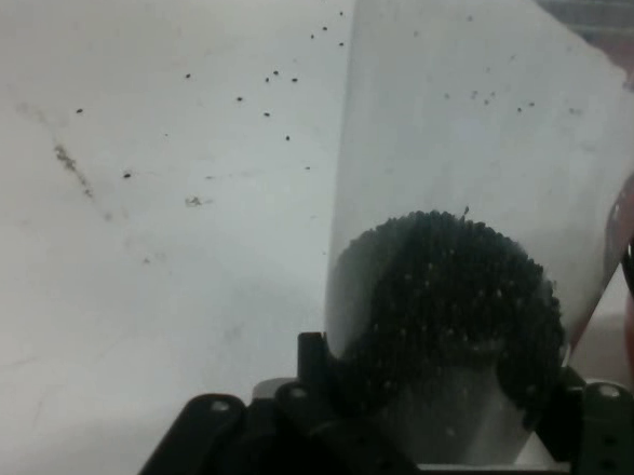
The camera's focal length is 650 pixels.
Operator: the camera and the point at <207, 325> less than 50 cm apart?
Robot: Yep
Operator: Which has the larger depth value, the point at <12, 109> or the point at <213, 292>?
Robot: The point at <12, 109>
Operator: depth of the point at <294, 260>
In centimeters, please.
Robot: 26.9 cm
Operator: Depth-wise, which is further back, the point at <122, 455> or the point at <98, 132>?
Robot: The point at <98, 132>
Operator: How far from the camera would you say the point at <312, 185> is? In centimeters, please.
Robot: 31.0 cm
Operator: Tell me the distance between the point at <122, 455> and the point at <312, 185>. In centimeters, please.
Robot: 15.7 cm
